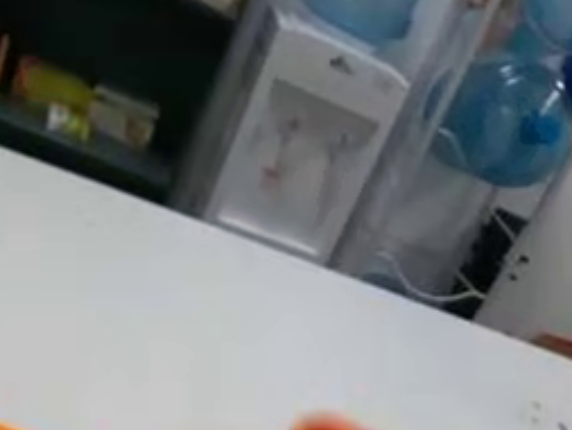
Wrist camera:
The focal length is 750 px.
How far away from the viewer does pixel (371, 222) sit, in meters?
1.90
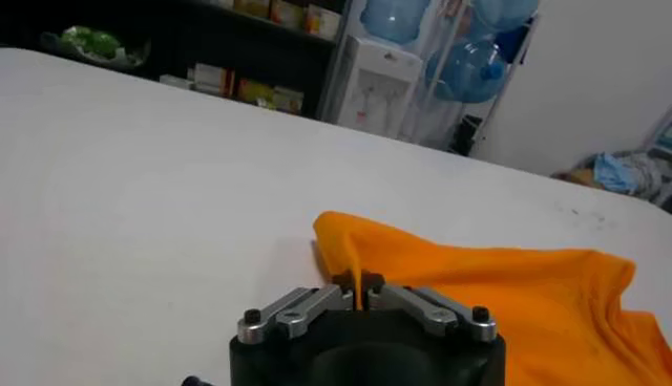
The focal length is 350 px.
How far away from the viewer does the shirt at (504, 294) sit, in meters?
0.28
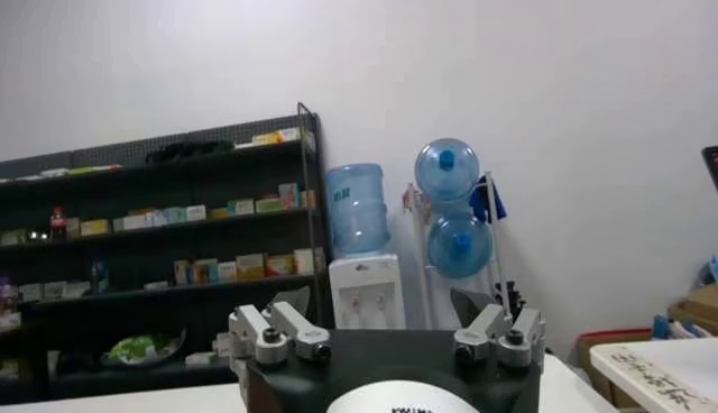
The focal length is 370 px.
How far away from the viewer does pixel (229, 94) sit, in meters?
2.09
